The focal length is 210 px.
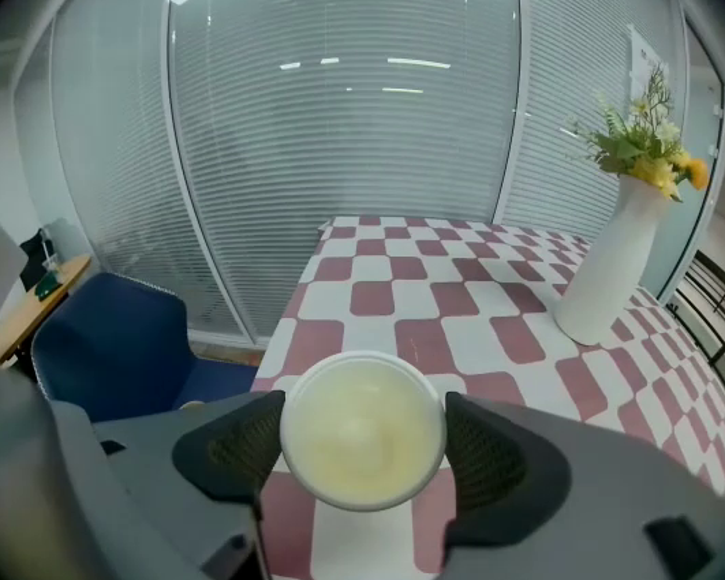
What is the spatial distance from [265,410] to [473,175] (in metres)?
0.759

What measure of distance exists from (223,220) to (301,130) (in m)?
0.443

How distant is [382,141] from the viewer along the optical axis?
53.6 cm

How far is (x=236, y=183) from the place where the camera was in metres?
0.610

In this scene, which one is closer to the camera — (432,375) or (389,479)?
(389,479)

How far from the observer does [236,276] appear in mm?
849

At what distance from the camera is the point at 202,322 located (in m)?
1.047

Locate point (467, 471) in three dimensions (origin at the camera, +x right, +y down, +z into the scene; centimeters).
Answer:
(4.1, 7.1, 6.0)

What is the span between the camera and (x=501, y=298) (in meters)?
0.325

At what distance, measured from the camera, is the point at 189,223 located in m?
0.682

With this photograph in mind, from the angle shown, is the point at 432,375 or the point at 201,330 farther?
the point at 201,330

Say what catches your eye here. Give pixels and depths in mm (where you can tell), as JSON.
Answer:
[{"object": "pale bowl", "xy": [361, 430], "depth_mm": 80}, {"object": "vase", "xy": [610, 269]}, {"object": "checked worktop", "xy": [467, 280], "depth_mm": 369}, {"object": "glass", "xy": [346, 92]}]

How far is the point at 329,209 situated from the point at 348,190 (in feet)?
0.300

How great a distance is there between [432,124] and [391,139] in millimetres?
130

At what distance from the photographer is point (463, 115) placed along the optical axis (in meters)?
0.468

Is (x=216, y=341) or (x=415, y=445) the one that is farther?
(x=216, y=341)

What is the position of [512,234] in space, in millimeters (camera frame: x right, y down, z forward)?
(489, -184, 580)

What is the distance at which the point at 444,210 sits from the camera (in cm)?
65.0
